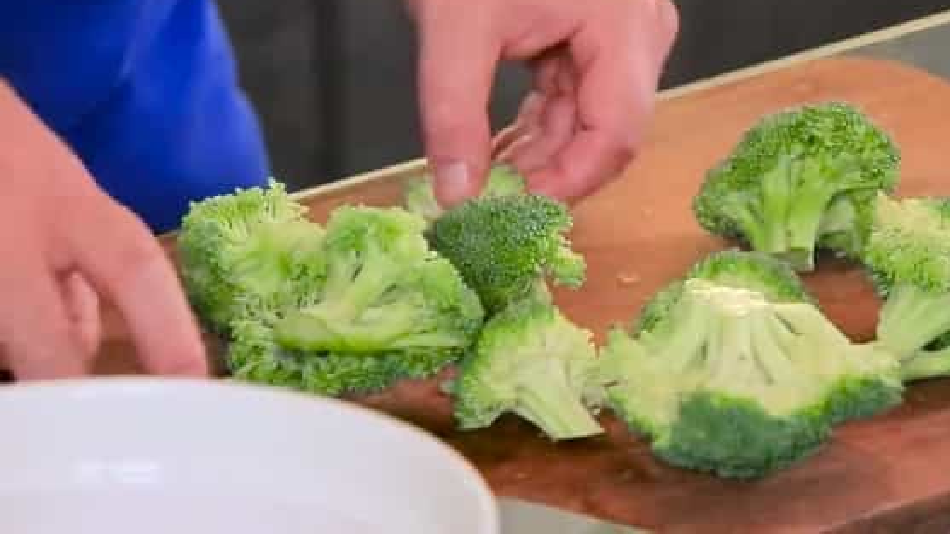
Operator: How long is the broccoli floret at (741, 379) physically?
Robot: It's 0.10 meters long.
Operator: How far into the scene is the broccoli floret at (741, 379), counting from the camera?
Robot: Roughly 1.21 meters.
